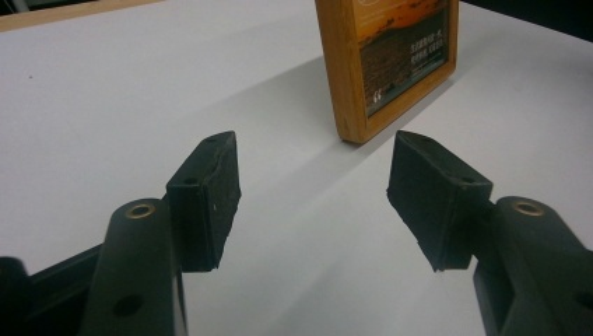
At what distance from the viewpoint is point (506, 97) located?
0.298 meters

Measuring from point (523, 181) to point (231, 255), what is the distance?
0.681 ft

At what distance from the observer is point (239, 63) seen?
0.949 ft

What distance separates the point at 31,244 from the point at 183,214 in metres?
0.128

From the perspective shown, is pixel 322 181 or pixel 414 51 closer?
pixel 322 181

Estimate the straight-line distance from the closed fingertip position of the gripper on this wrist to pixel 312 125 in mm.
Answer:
131

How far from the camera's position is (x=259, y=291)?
14.3 centimetres

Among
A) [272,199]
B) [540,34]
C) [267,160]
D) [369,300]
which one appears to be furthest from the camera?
[540,34]

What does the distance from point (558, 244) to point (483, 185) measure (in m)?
0.019

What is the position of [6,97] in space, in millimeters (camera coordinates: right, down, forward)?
(-214, -52, 222)

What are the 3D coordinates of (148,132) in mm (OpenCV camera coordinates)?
(-103, -25, 211)

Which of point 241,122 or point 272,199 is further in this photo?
point 241,122

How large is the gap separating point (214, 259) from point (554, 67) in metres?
0.454

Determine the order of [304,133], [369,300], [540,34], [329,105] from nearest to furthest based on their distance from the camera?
[369,300] < [304,133] < [329,105] < [540,34]

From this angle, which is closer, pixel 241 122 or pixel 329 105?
pixel 241 122

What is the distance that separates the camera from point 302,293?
145 millimetres

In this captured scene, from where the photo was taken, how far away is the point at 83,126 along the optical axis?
20.9 cm

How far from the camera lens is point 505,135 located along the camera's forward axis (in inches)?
9.94

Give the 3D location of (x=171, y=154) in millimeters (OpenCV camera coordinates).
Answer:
(-82, -9, 198)

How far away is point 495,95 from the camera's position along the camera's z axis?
0.297m

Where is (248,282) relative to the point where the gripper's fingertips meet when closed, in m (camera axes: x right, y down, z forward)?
(-0.028, 0.059, 0.038)

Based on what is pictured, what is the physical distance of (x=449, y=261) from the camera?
0.273 feet

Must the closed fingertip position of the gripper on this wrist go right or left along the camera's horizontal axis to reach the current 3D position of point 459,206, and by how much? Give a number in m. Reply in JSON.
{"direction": "right", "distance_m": 0.037}

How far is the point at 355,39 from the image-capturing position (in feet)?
0.606

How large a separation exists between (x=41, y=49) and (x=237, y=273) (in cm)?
28.5

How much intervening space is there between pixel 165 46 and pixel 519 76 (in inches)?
14.88

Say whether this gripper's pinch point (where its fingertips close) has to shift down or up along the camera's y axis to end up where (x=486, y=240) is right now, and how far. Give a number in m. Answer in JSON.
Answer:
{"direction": "down", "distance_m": 0.022}
